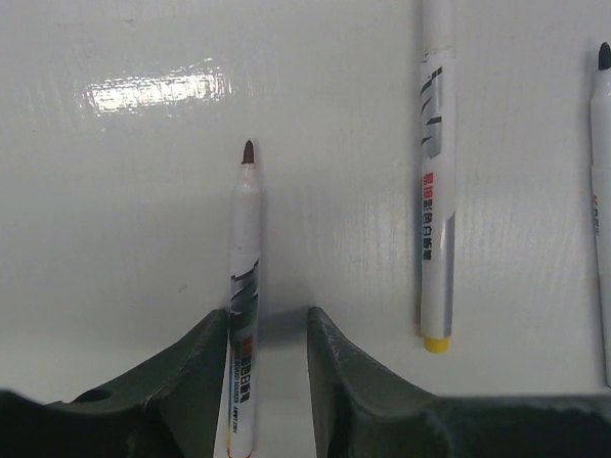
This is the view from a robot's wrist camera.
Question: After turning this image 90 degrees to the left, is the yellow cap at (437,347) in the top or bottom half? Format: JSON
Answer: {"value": "top"}

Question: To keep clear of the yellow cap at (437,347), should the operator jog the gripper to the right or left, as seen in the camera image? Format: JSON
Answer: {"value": "left"}

